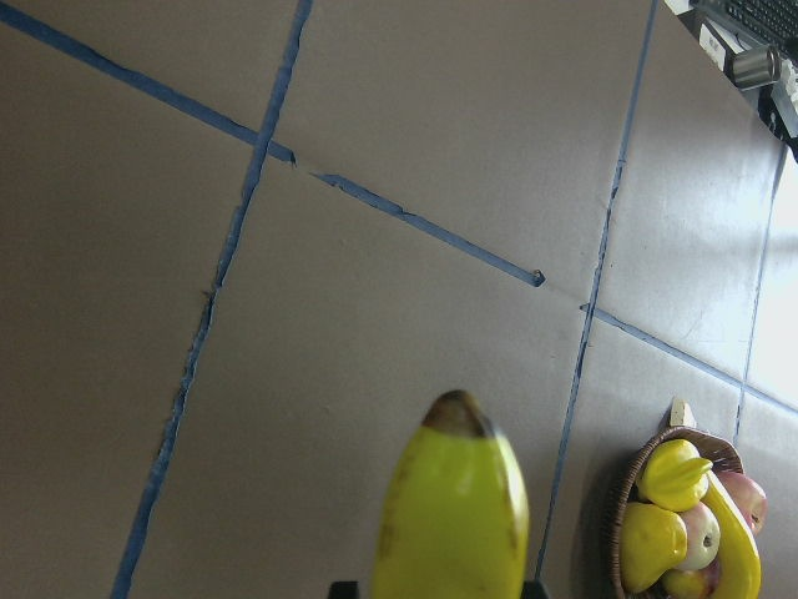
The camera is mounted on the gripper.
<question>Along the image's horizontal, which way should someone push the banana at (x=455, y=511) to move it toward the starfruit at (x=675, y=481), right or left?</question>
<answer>right</answer>
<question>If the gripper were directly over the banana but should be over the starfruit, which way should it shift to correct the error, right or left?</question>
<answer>right</answer>
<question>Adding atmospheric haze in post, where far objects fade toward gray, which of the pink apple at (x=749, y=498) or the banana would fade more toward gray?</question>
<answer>the pink apple</answer>
